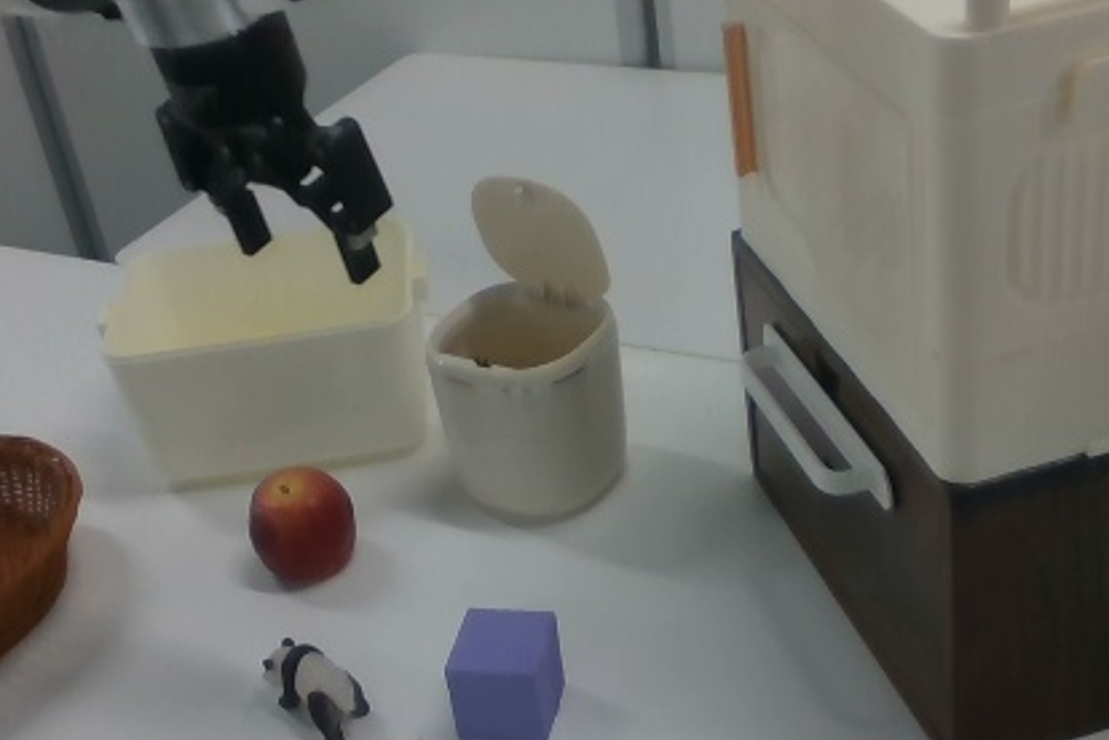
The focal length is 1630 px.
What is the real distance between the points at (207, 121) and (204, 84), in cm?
2.4
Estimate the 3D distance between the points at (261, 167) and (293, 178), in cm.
1.9
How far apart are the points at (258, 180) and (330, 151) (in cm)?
7.8
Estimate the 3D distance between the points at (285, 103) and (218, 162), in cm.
7.4
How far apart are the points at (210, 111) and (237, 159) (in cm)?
6.1
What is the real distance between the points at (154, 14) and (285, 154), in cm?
10.7
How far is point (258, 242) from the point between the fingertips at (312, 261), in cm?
4.4
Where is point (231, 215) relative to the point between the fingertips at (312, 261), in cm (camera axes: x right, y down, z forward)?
-4.8, -2.7, -0.2
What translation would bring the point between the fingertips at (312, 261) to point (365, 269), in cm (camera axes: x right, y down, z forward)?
3.8, 0.9, -4.1
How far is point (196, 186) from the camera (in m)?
0.976
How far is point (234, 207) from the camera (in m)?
0.979
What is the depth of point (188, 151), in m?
0.960
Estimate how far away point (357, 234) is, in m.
0.926
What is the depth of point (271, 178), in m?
0.914
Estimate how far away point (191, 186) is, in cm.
97.7
